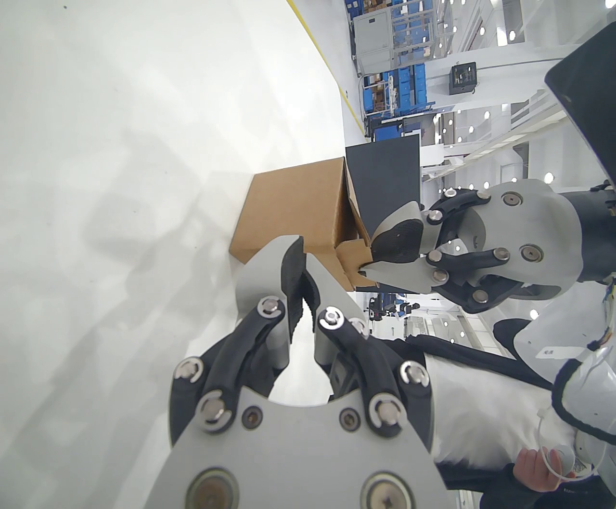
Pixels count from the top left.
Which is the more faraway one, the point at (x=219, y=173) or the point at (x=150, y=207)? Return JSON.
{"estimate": "point at (x=219, y=173)"}
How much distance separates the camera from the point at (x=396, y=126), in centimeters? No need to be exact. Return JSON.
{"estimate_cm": 571}
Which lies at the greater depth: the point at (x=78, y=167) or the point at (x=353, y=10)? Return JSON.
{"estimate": "point at (x=353, y=10)"}
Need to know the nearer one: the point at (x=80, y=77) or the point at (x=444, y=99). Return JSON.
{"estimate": "point at (x=80, y=77)"}
